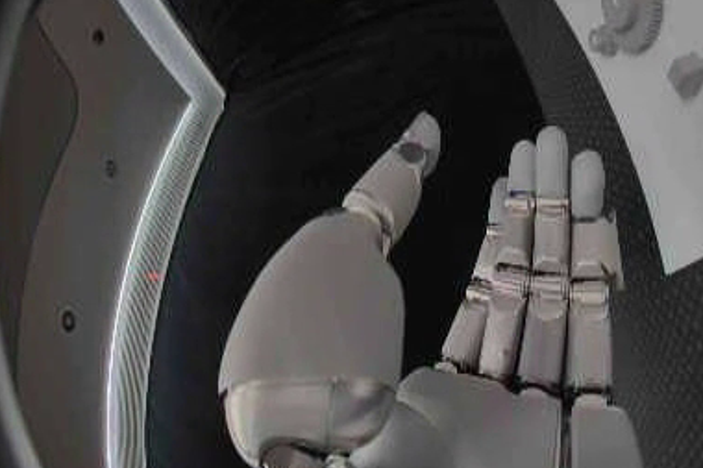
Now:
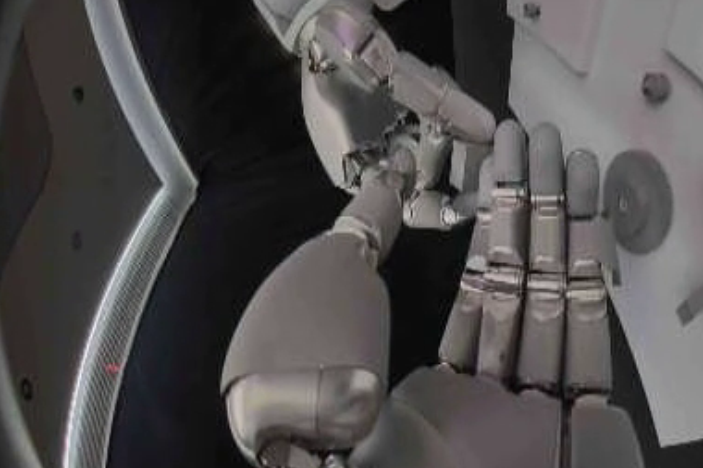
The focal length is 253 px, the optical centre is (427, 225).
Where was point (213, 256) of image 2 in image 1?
[247, 154]
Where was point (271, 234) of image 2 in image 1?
[301, 124]
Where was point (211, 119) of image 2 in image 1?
[235, 27]
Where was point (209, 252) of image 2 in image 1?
[243, 152]
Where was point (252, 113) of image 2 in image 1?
[276, 14]
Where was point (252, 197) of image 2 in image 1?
[282, 94]
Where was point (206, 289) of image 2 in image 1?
[241, 185]
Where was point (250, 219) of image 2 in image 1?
[281, 114]
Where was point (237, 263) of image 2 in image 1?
[270, 156]
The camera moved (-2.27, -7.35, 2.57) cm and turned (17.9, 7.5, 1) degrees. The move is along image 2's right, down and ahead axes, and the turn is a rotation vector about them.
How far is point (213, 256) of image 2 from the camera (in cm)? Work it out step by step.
Same point in image 1: (247, 154)
Lens distortion: too large to triangulate
Estimated depth ≈ 107.8 cm
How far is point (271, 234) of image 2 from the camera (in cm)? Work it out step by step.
Same point in image 1: (301, 124)
Lens distortion: too large to triangulate
Estimated depth ≈ 112.0 cm
